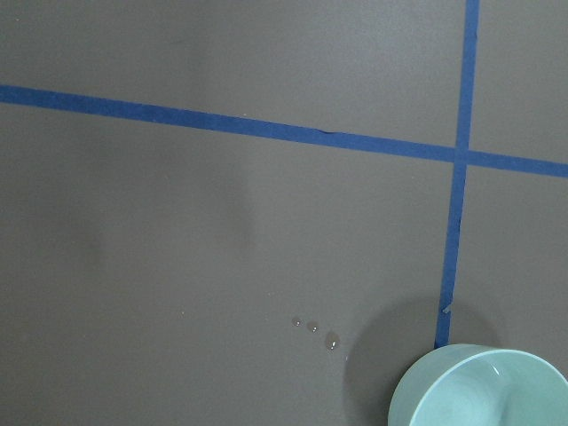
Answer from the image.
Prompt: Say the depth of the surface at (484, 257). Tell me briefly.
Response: Roughly 0.284m.

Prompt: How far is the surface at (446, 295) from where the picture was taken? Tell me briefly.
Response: Roughly 0.280m.

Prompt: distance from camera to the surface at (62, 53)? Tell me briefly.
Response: Estimated at 0.234m.

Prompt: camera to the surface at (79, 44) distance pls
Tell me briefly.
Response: Estimated at 0.236m.

